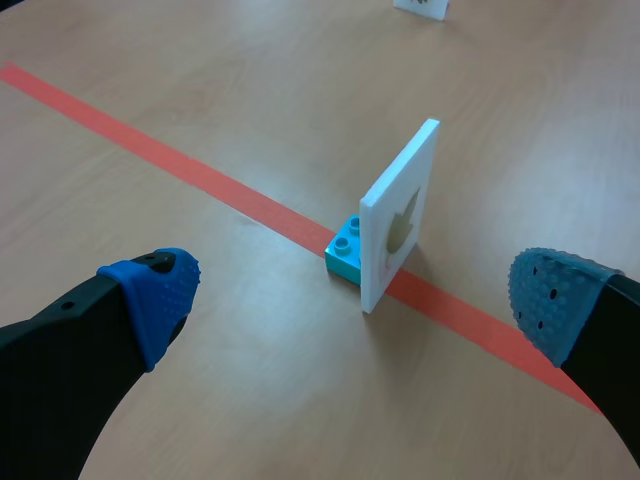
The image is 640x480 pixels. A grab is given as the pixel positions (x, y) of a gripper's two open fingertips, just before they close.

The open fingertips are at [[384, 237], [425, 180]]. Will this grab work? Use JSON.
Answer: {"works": false, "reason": "too_narrow"}

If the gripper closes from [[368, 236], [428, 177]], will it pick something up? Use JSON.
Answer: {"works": false, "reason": "too_narrow"}

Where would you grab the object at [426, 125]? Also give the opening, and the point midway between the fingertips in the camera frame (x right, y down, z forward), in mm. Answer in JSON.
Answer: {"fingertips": [[352, 180], [444, 229]], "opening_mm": 50, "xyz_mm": [35, -21, 186]}

